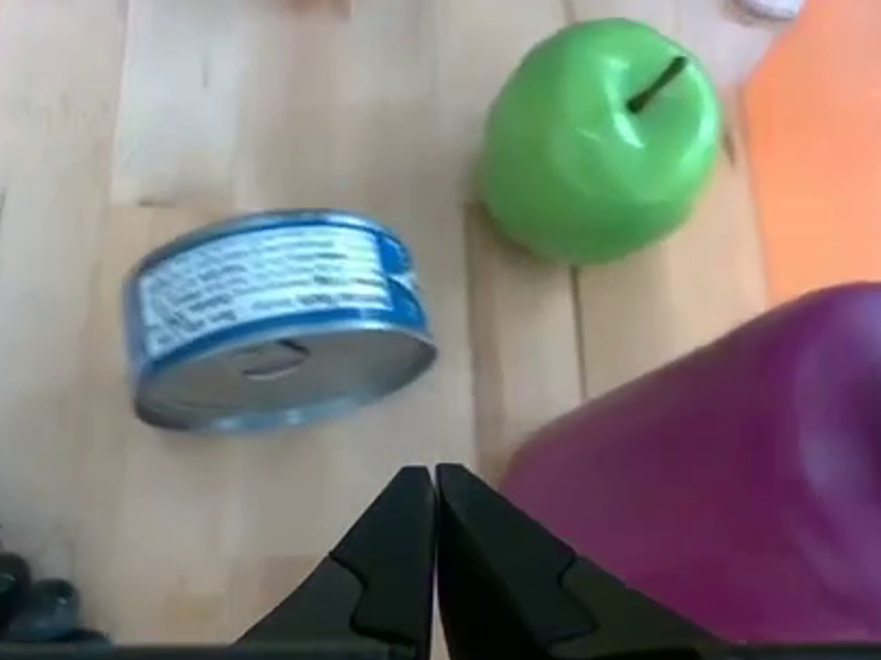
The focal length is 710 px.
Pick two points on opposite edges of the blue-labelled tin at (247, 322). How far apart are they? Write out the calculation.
Actual size: about 7.6 cm
Edges: (124, 336), (421, 303)
Apparent size = sqrt((421 - 124)^2 + (336 - 303)^2) = 299 px
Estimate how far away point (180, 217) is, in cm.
25.2
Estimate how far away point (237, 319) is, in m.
0.162
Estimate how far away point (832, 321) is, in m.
0.131
